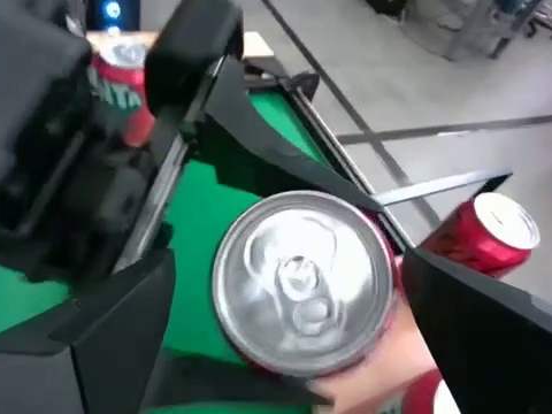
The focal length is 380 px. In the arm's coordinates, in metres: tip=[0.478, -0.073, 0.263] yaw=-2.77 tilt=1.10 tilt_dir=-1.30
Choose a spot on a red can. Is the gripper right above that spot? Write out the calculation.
Red can: pixel (117, 63)
Where the gripper would land: (294, 277)
Offset right in the picture ≈ -0.135 m
Offset up in the picture ≈ 0.297 m
Picture right, in the arm's axes = (cos(yaw), sin(yaw)) = (cos(-2.77), sin(-2.77)) = (-0.932, -0.363)
Picture up, in the arm's axes = (-sin(yaw), cos(yaw)) = (0.363, -0.932)
Move = offset right · picture right + offset up · picture up = -0.135 · (-0.932, -0.363) + 0.297 · (0.363, -0.932) = (0.234, -0.228) m
New position = tip + move = (0.478, -0.073) + (0.234, -0.228) = (0.712, -0.301) m
Distance to move = √(0.234² + (-0.228)²) = 0.327 m
Lined up (within 0.02 m)? 0.327 ≥ 0.02, so no
